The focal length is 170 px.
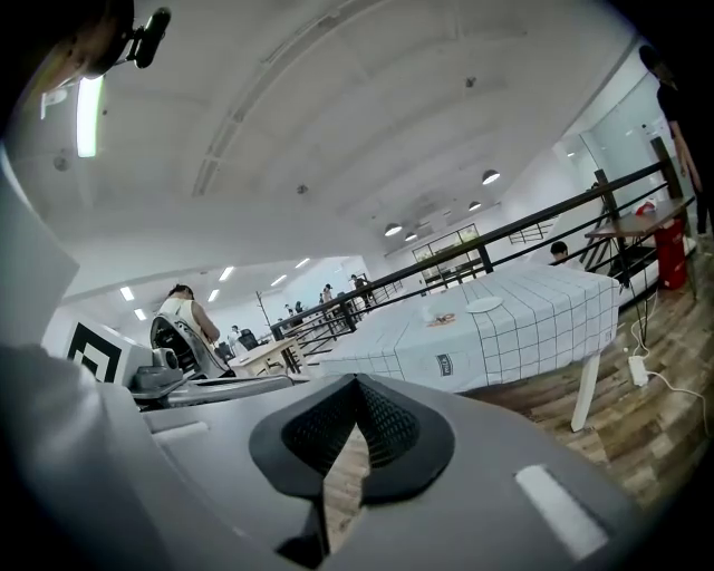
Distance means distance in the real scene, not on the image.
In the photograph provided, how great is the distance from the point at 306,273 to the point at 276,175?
10.321ft

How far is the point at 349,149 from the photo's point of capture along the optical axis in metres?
2.643

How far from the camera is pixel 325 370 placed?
30.91 inches

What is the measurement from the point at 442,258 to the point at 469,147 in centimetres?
435.9

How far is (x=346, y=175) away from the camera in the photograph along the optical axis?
327.0cm

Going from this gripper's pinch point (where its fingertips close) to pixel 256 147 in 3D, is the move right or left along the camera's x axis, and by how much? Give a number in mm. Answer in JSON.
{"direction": "left", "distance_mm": 1516}

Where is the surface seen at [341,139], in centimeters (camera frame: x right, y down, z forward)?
(-27.0, -263.2, 236.8)

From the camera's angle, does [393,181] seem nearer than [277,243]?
No

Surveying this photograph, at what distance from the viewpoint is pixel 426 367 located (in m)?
0.539

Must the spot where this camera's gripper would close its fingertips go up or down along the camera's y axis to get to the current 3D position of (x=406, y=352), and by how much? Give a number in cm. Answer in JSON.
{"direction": "down", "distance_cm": 17.2}

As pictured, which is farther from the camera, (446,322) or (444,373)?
(446,322)

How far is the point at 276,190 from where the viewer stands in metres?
2.860

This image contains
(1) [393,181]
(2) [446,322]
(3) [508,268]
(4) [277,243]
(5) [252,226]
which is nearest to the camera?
(2) [446,322]

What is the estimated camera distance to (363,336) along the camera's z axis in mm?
903

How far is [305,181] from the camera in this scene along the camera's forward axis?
9.821 feet

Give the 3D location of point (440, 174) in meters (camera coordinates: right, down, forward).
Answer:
(2.324, -3.250, 3.909)

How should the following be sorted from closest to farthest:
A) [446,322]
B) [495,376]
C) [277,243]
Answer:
[495,376]
[446,322]
[277,243]

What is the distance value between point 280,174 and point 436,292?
3228mm

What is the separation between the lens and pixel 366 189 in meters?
3.937

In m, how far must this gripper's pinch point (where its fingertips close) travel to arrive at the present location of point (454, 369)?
0.555

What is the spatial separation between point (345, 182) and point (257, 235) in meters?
2.278

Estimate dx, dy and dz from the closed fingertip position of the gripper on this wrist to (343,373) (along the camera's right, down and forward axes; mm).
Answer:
(-59, 331, 624)

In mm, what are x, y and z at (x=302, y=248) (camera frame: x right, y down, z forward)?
(-1189, -914, 3518)

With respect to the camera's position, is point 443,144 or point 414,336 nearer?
point 414,336

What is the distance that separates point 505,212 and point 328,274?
6439mm

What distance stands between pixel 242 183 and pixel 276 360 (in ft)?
12.252

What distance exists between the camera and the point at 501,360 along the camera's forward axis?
0.412 metres
